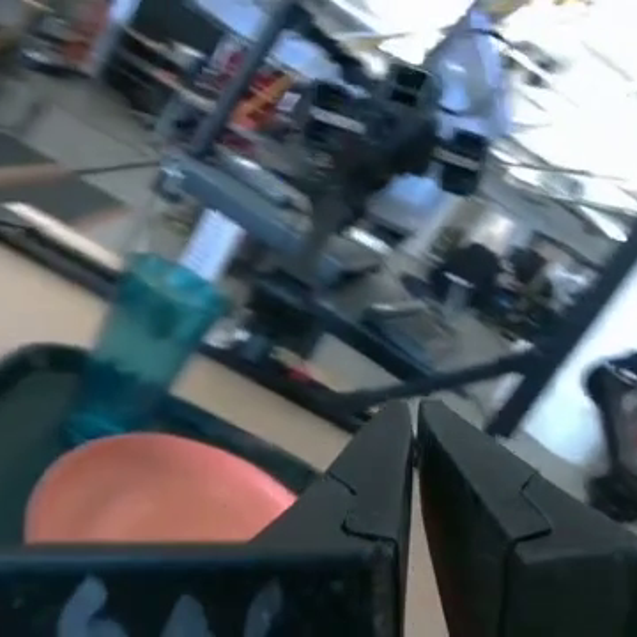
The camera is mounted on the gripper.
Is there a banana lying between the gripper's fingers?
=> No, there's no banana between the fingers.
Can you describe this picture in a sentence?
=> It's a tilted, blurry view past a dark gripper of a table with a pink dish and a clear teal cup on a dark tray, with robotic equipment and a cluttered workspace behind.
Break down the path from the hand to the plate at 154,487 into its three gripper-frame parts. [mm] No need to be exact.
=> left: 175 mm, down: 219 mm and forward: 283 mm
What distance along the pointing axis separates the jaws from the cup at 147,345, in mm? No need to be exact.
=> ~344 mm
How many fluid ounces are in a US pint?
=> There are 16 US fluid ounces in a US pint.
